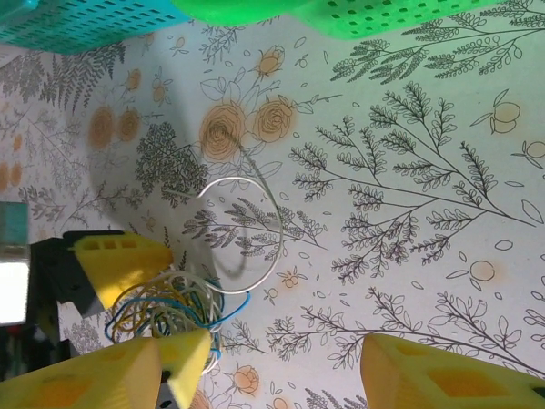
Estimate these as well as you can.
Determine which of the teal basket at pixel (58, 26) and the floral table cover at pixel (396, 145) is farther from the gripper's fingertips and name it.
teal basket

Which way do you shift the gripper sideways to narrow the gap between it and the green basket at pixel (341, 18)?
right

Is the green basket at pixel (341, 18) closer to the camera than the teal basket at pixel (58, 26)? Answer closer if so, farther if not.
closer

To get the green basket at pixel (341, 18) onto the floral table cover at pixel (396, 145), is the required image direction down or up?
down

